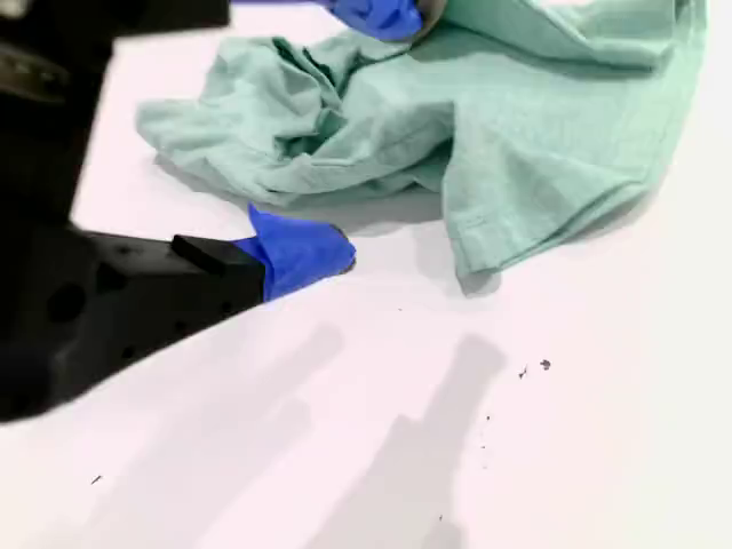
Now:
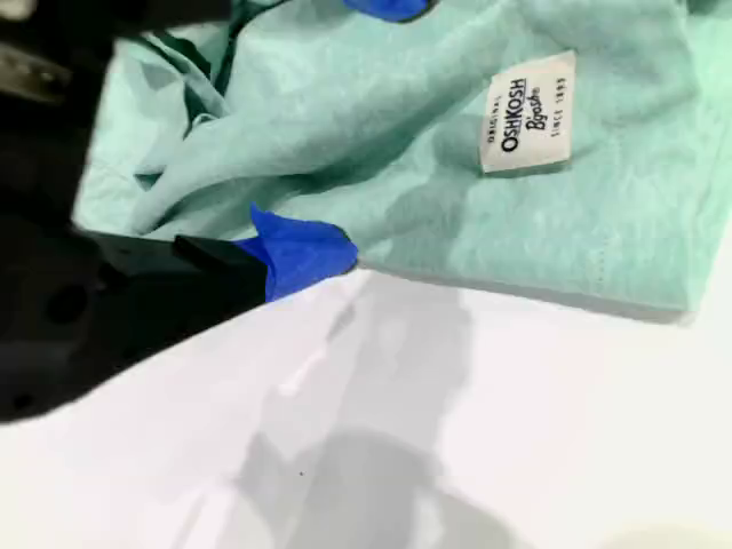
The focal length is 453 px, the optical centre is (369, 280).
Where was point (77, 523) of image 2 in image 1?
[174, 401]
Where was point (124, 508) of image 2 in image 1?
[224, 381]
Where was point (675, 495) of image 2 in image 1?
[651, 292]
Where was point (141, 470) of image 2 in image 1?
[239, 354]
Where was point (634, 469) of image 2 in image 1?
[626, 285]
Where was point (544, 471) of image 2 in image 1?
[570, 295]
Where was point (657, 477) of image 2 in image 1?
[640, 286]
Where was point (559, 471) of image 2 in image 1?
[580, 293]
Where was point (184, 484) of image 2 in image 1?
[284, 353]
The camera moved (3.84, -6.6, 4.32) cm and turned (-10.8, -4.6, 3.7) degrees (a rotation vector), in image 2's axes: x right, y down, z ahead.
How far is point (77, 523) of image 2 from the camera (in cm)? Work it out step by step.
Same point in image 1: (174, 401)
Lens distortion: small
Corrected for the turn = (174, 401) rotated by (10.8, 4.6, -3.7) degrees = (226, 321)
Parallax in y = 321 - 523 = -202 px
Pixels from centre = 321 - 280 = 41 px
Depth = (focal length * move down - pixels from centre * move ahead) / parallax = (453 * (-6.6) - 41 * 4.32) / (-202) = (-2989.8 - 177.12) / (-202) = -3166.92 / (-202) = 15.7 cm
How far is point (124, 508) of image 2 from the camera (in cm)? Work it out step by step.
Same point in image 1: (224, 381)
Lens distortion: small
Corrected for the turn = (224, 381) rotated by (10.8, 4.6, -3.7) degrees = (270, 300)
Parallax in y = 300 - 508 = -208 px
Pixels from centre = 300 - 280 = 20 px
Depth = (focal length * move down - pixels from centre * move ahead) / parallax = (453 * (-6.6) - 20 * 4.32) / (-208) = (-2989.8 - 86.4) / (-208) = -3076.2 / (-208) = 14.8 cm
